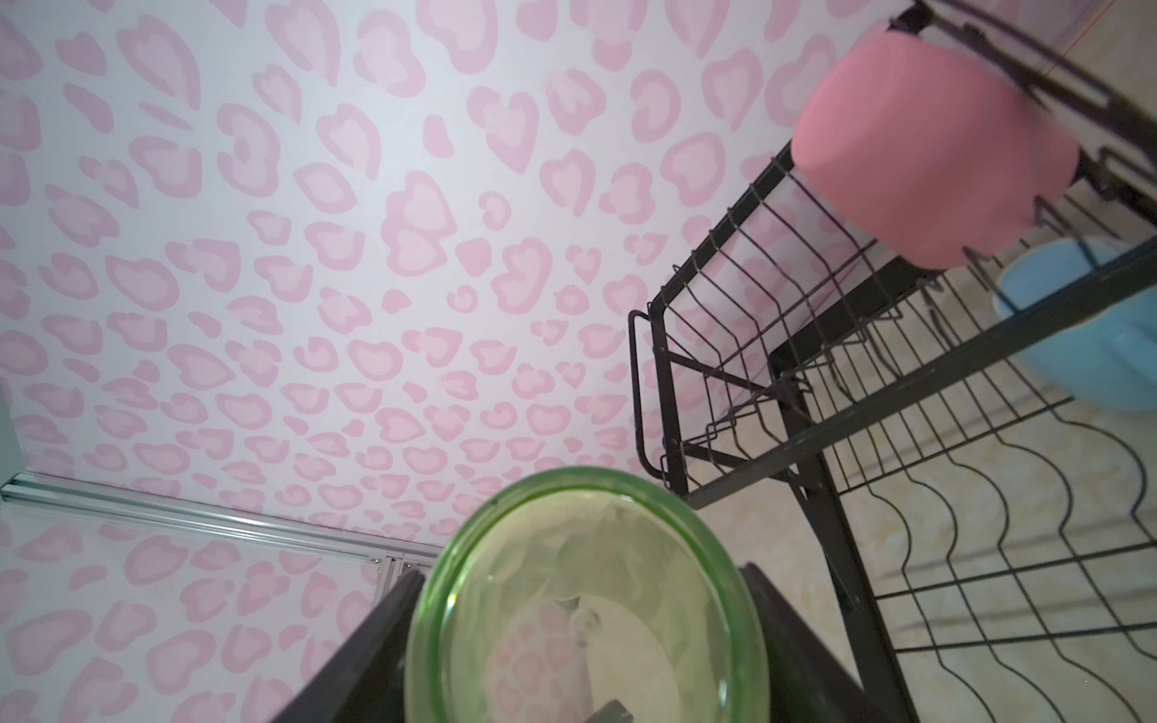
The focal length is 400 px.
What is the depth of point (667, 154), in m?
0.436
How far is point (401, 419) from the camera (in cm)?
62.8
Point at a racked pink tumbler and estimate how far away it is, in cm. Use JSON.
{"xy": [930, 152], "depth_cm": 18.0}
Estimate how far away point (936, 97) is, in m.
0.172
